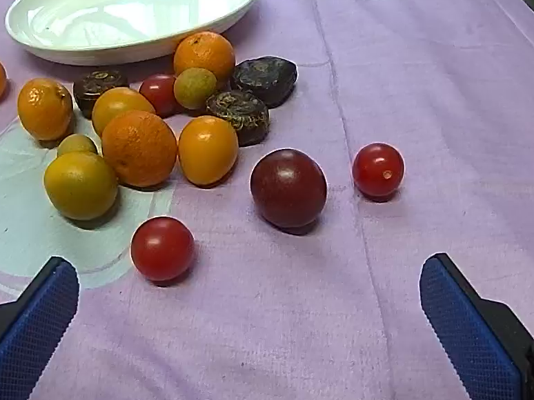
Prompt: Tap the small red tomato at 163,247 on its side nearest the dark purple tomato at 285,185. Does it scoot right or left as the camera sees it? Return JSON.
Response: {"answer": "left"}

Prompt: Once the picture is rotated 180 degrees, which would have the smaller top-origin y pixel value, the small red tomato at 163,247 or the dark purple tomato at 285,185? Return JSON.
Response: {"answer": "the small red tomato"}

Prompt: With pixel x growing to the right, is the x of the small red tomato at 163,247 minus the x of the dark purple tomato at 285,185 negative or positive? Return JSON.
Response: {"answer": "negative"}

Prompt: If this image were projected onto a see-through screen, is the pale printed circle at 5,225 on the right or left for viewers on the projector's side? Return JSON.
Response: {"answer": "left"}

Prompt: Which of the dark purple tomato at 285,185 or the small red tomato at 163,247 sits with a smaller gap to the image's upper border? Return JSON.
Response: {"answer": "the dark purple tomato"}

